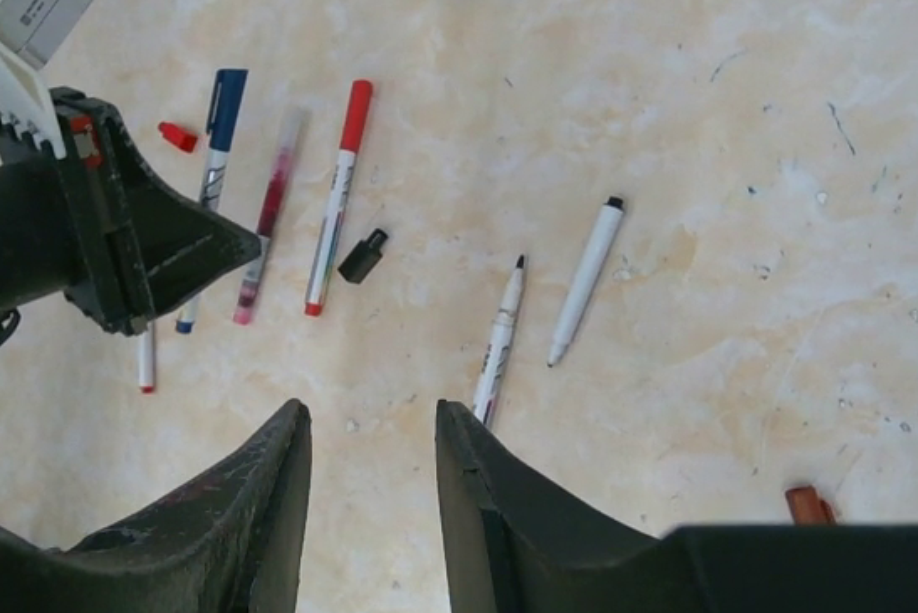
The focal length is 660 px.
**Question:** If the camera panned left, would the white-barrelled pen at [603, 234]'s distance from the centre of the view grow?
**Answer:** yes

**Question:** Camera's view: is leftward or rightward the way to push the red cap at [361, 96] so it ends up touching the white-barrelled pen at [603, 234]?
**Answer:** rightward

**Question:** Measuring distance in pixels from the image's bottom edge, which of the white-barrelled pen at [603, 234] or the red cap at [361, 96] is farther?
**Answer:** the red cap

